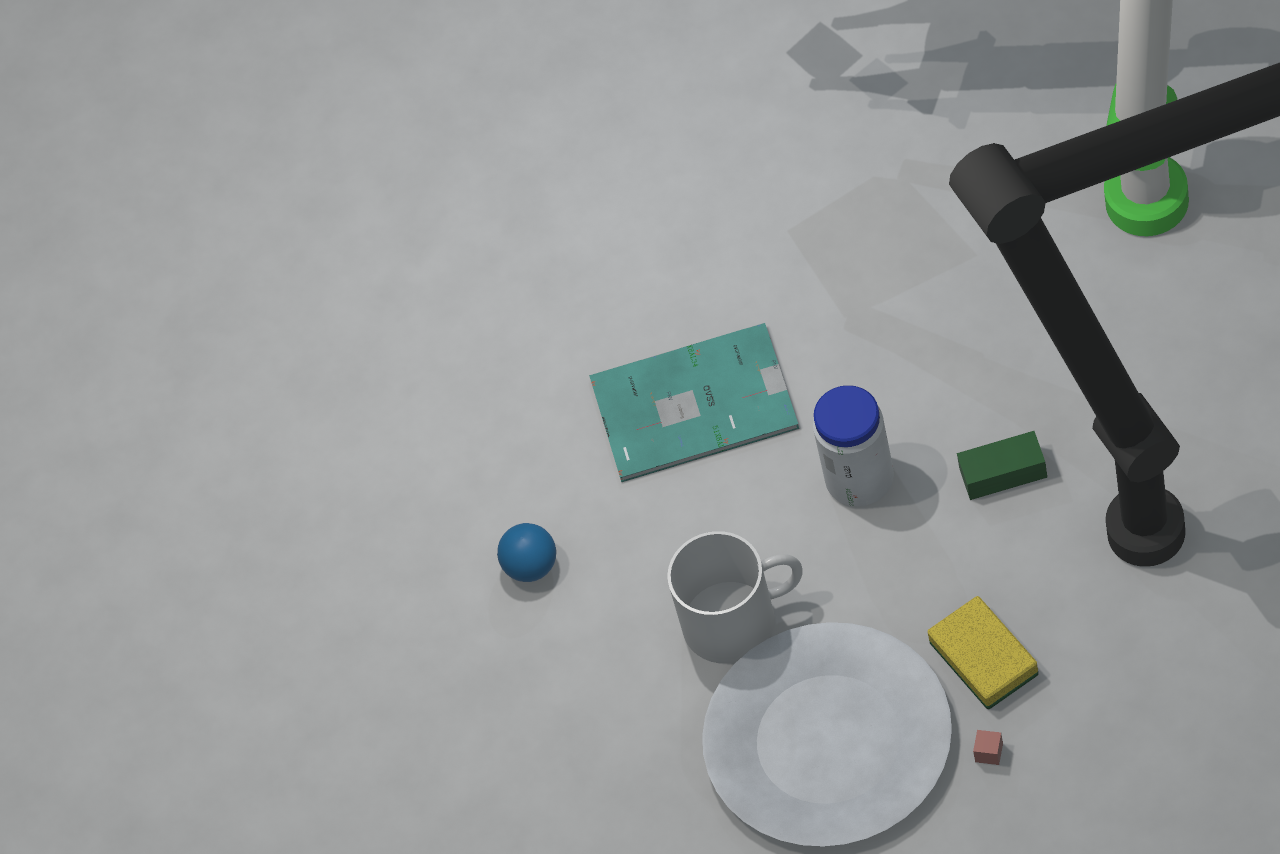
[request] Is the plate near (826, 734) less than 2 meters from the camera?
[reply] no
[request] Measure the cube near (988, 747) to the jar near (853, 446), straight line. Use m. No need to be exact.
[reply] 0.3 meters
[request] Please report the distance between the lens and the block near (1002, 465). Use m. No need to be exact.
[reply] 4.4 meters
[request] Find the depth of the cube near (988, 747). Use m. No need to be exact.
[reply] 4.3 meters
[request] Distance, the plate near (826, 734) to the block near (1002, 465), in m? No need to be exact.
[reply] 0.3 meters
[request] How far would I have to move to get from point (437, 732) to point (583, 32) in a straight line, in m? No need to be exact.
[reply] 0.8 meters
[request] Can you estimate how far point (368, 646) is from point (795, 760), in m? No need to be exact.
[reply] 0.4 meters
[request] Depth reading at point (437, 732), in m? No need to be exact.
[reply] 4.4 meters
